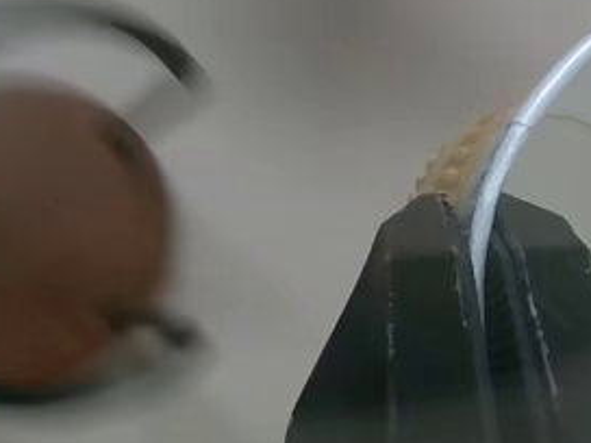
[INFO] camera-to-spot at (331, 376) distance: 6.8 cm
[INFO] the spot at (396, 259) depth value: 7.7 cm
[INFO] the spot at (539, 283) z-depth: 7.2 cm
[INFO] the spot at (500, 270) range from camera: 7.5 cm
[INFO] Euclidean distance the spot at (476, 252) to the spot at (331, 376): 1.9 cm
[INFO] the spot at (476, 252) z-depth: 7.8 cm
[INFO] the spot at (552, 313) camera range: 6.9 cm
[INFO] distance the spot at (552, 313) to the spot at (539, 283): 0.4 cm
